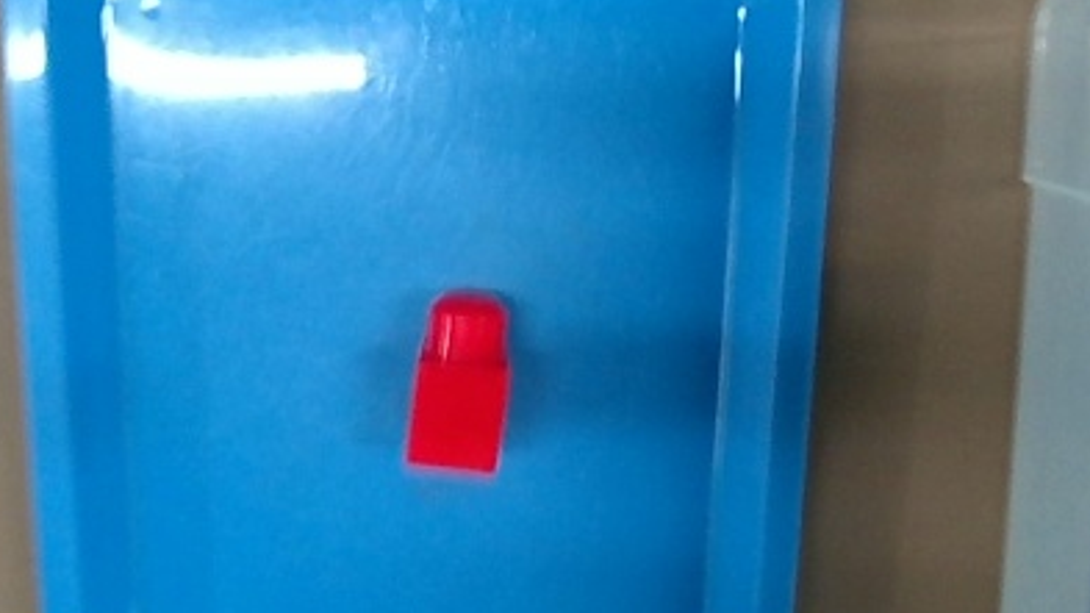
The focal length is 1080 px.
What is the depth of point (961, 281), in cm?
38.2
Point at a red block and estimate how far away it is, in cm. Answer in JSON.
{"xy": [464, 386], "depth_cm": 35.4}
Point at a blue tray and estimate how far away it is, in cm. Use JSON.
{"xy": [248, 234], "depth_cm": 37.8}
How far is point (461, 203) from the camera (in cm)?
37.7
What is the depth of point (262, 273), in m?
0.381
